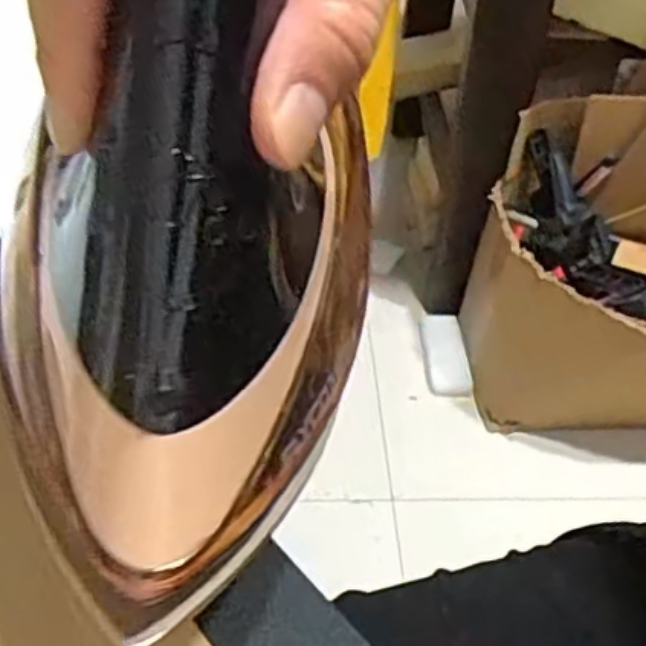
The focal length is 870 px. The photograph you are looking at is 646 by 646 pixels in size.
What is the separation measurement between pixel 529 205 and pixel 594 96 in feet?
0.54

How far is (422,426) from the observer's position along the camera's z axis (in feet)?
4.06

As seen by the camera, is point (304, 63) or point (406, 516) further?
point (406, 516)

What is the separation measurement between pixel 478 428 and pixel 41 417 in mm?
1099

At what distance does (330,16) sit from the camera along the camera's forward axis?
169mm

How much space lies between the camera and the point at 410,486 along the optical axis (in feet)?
3.78

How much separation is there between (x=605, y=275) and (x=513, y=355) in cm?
18.5

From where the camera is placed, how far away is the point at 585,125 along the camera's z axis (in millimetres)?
1139

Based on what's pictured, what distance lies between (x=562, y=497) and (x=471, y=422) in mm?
163

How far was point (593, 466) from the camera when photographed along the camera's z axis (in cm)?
120.2

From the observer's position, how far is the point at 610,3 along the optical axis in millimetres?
1358

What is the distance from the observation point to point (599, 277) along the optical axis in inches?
42.79

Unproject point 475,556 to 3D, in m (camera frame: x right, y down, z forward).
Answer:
(0.199, 0.306, 1.133)

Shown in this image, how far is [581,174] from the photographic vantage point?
3.776 feet

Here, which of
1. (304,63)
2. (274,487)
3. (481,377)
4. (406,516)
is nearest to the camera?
(304,63)

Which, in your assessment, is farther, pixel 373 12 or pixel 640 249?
pixel 640 249

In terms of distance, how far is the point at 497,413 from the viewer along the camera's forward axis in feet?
4.10

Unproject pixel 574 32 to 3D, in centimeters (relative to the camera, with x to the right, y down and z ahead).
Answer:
(32.4, -37.3, 117.5)

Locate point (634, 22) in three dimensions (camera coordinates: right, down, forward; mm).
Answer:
(476, -458, 1399)

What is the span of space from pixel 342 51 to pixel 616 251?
3.415ft

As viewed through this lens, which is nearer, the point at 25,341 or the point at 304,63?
the point at 304,63

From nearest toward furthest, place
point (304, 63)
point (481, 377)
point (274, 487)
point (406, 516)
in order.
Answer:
1. point (304, 63)
2. point (274, 487)
3. point (406, 516)
4. point (481, 377)

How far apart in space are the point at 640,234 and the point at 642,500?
0.35 meters
